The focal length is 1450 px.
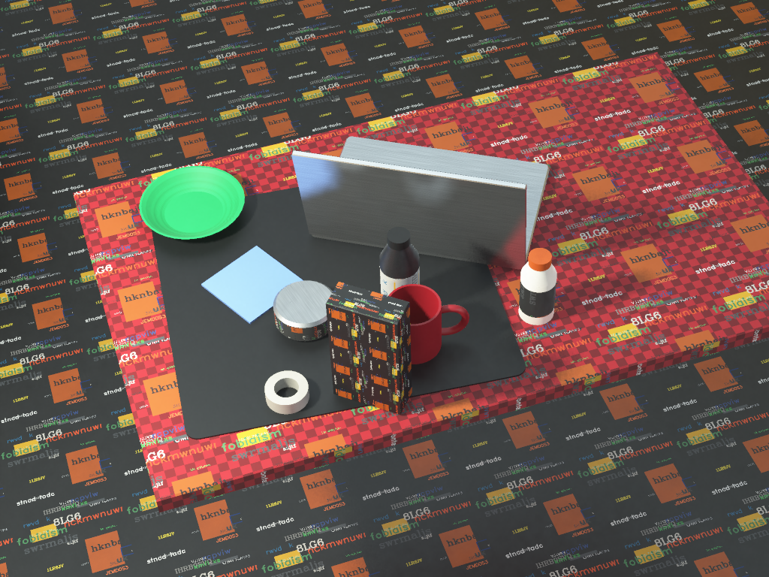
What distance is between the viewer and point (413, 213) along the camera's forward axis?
6.359ft

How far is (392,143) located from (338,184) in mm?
268

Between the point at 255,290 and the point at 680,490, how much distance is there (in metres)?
1.024

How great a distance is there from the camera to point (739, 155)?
10.569ft

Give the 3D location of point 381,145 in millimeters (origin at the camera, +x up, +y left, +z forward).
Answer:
(214, 5, 2163)

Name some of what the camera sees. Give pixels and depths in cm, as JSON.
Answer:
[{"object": "mug", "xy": [429, 315], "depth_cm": 191.2}]

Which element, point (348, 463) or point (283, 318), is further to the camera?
point (348, 463)

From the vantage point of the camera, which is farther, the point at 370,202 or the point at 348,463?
the point at 348,463

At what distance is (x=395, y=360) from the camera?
1757mm

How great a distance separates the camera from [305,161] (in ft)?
6.200

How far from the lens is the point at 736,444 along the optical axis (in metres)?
2.690

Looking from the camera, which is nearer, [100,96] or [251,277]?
[251,277]

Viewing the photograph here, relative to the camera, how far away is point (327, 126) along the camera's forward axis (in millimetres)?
3327

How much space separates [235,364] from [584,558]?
0.916 m

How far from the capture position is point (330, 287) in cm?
198.8

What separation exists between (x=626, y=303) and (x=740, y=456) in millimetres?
839

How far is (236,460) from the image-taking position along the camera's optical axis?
1.798 metres

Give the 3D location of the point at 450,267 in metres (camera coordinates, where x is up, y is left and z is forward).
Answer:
(0.030, -0.092, 2.007)
